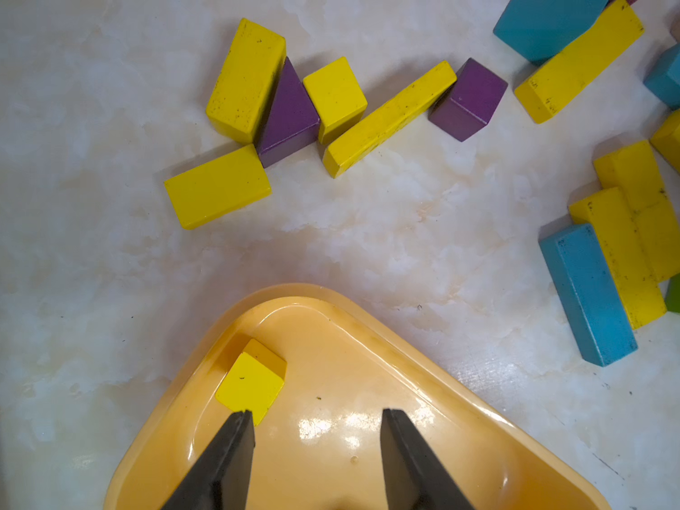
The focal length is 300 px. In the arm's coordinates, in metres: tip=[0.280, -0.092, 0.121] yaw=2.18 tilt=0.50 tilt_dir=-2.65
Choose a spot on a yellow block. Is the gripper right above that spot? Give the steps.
Yellow block: pixel (258, 49)
Where the gripper would land: (304, 344)
Gap right in the picture ≈ -0.028 m
Gap up in the picture ≈ 0.167 m
Picture right, in the arm's axes = (cos(yaw), sin(yaw)) = (cos(2.18), sin(2.18)) = (-0.572, 0.820)
Picture up, in the arm's axes = (-sin(yaw), cos(yaw)) = (-0.820, -0.572)
Move = gap right * picture right + gap up * picture up = -0.028 * (-0.572, 0.820) + 0.167 * (-0.820, -0.572) = (-0.121, -0.118) m
New position = tip + move = (0.280, -0.092) + (-0.121, -0.118) = (0.159, -0.210) m
Length of the move = sqrt((-0.121)^2 + (-0.118)^2) = 0.169 m
Lined up (within 0.02 m)? 0.169 >= 0.02, so no
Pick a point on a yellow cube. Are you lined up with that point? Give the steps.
Yellow cube: pixel (333, 87)
Where the gripper would land: (304, 344)
Gap right in the picture ≈ 0.016 m
Gap up in the picture ≈ 0.147 m
Picture right, in the arm's axes = (cos(yaw), sin(yaw)) = (cos(2.18), sin(2.18)) = (-0.572, 0.820)
Picture up, in the arm's axes = (-sin(yaw), cos(yaw)) = (-0.820, -0.572)
Move = gap right * picture right + gap up * picture up = 0.016 * (-0.572, 0.820) + 0.147 * (-0.820, -0.572) = (-0.130, -0.071) m
New position = tip + move = (0.280, -0.092) + (-0.130, -0.071) = (0.150, -0.163) m
Length of the move = sqrt((-0.130)^2 + (-0.071)^2) = 0.148 m
Lined up (within 0.02 m)? 0.148 >= 0.02, so no
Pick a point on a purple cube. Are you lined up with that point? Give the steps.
Purple cube: pixel (462, 113)
Where the gripper would land: (304, 344)
Gap right in the picture ≈ 0.099 m
Gap up in the picture ≈ 0.138 m
Picture right, in the arm's axes = (cos(yaw), sin(yaw)) = (cos(2.18), sin(2.18)) = (-0.572, 0.820)
Picture up, in the arm's axes = (-sin(yaw), cos(yaw)) = (-0.820, -0.572)
Move = gap right * picture right + gap up * picture up = 0.099 * (-0.572, 0.820) + 0.138 * (-0.820, -0.572) = (-0.170, 0.002) m
New position = tip + move = (0.280, -0.092) + (-0.170, 0.002) = (0.110, -0.090) m
Length of the move = sqrt((-0.170)^2 + 0.002^2) = 0.170 m
Lined up (within 0.02 m)? 0.170 >= 0.02, so no
